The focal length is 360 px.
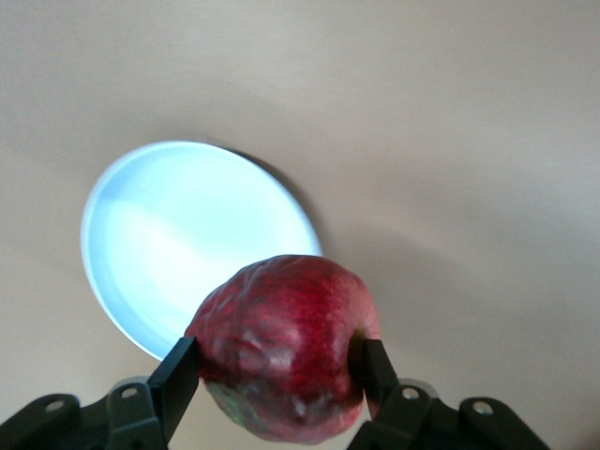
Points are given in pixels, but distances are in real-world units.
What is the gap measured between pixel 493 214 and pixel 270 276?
19.0 centimetres

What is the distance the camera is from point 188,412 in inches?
14.48

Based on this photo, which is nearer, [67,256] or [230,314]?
[230,314]

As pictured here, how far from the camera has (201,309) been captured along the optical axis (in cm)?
15.7

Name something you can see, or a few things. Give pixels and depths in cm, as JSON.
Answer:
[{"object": "small roundish dark red apple", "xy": [281, 348], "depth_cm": 12.7}]

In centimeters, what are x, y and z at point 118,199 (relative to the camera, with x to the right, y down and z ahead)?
(-14.7, -2.4, 28.8)

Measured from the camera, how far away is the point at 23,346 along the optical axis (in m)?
0.379

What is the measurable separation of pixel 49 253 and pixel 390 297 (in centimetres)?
31.3

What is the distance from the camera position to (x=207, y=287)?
1.021 feet

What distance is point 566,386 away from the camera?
0.287 metres

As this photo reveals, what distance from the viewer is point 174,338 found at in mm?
324

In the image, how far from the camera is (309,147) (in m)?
0.266

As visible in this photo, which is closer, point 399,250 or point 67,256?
point 399,250

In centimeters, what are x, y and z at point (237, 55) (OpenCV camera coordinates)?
(-4.6, -12.3, 25.6)

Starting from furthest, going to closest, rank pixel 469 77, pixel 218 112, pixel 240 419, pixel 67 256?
pixel 67 256 > pixel 218 112 > pixel 469 77 > pixel 240 419

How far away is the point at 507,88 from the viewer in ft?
0.764

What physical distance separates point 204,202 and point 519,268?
243 mm

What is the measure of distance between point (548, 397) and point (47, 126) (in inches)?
18.41
